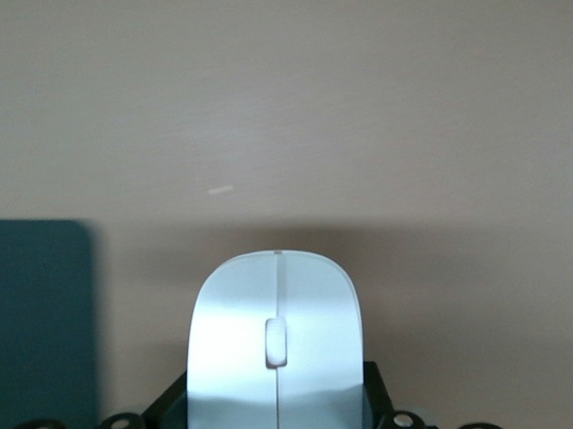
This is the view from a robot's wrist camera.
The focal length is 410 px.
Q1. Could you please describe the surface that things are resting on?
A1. A plain, smooth beige-grey surface.

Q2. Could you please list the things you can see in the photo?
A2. A white computer mouse, a dark teal flat object with a rounded corner, and parts of a black gripper.

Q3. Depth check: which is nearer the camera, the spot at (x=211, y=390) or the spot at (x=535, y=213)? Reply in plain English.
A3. Comparing the spot at (x=211, y=390) with the spot at (x=535, y=213), the nearer to the camera is the spot at (x=211, y=390).

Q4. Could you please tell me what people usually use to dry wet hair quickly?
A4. A hair dryer.

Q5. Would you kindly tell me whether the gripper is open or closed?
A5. It looks open, around the mouse.

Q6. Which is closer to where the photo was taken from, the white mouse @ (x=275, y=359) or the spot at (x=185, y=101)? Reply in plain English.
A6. Checking the white mouse @ (x=275, y=359) against the spot at (x=185, y=101), the one with less depth is the white mouse @ (x=275, y=359).

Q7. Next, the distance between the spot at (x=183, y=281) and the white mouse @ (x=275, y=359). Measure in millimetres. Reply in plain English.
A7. Straight-line distance, the spot at (x=183, y=281) to the white mouse @ (x=275, y=359): 94 millimetres.

